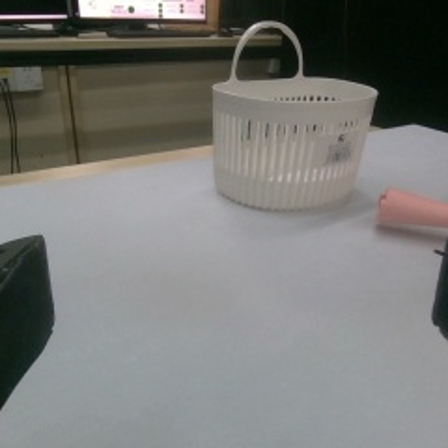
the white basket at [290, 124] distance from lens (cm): 33
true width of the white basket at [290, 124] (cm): 14
